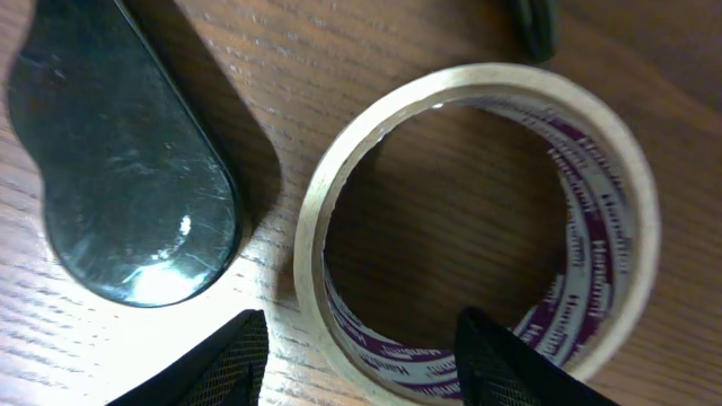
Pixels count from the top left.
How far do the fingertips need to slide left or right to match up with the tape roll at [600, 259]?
Estimate: 68 mm right.
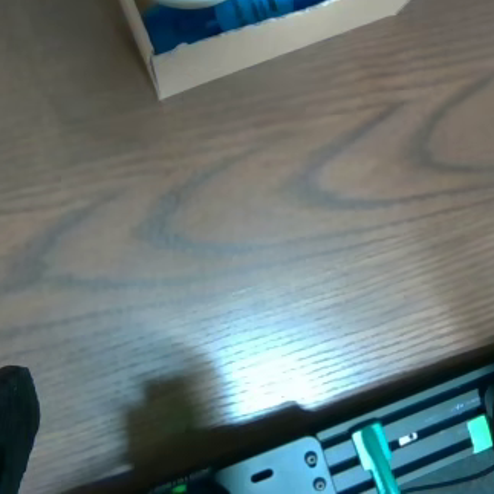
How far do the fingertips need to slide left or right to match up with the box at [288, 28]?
Estimate: 17 mm right.
